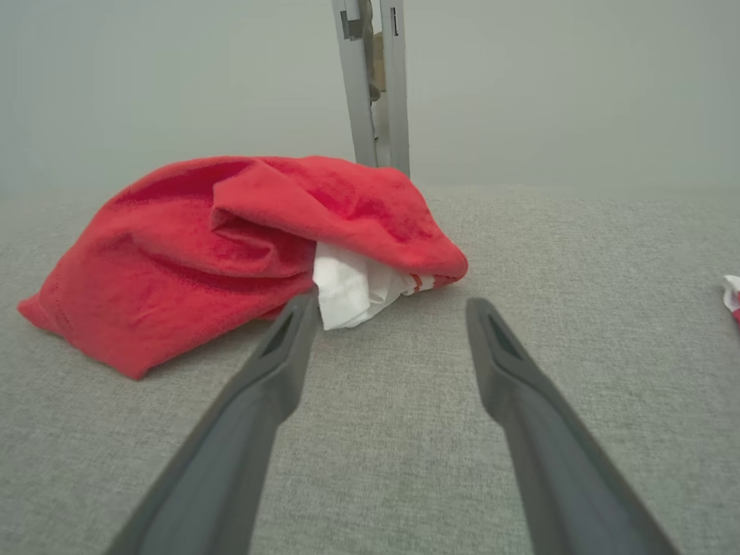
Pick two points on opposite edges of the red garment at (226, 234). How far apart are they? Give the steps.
Actual size ~ 8.3 cm
Edge pixels: (203, 159), (252, 318)
Size in pixels = sqrt((252 - 203)**2 + (318 - 159)**2) = 166 px
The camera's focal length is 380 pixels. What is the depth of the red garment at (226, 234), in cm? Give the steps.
Distance = focal length * actual size / size in pixels = 380 * 8.3 / 166 = 19.0 cm
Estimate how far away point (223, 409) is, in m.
0.073
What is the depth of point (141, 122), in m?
0.706
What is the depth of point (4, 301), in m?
0.273
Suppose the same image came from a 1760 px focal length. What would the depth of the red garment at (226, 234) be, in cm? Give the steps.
Distance = focal length * actual size / size in pixels = 1760 * 8.3 / 166 = 88.0 cm
